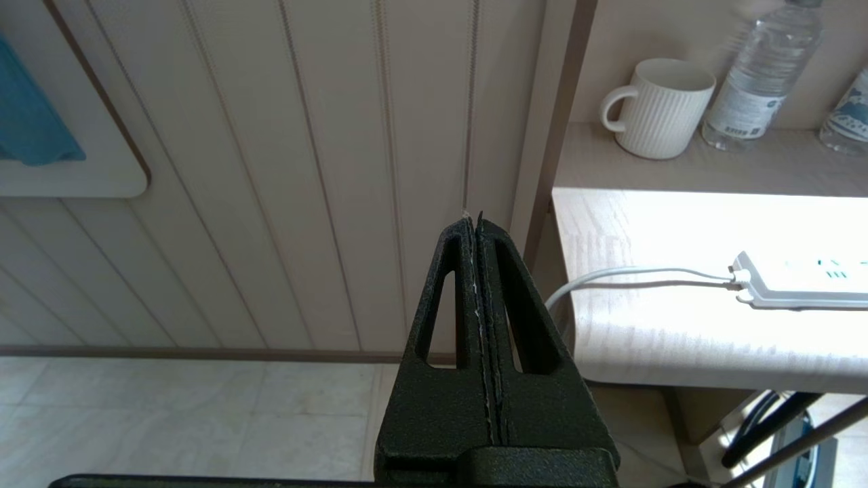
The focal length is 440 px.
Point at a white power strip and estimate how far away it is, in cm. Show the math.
Position in the image: (809, 280)
Edge pixels: (799, 308), (800, 254)
Span in pixels = √((800 − 799)² + (308 − 254)²) = 54 px
Actual span ≈ 4.9 cm
Distance = focal length × actual span ÷ span in pixels = 440 × 4.9 ÷ 54 = 39.9 cm
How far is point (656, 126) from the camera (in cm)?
51.1
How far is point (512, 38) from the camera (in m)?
0.542
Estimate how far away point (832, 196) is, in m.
0.498
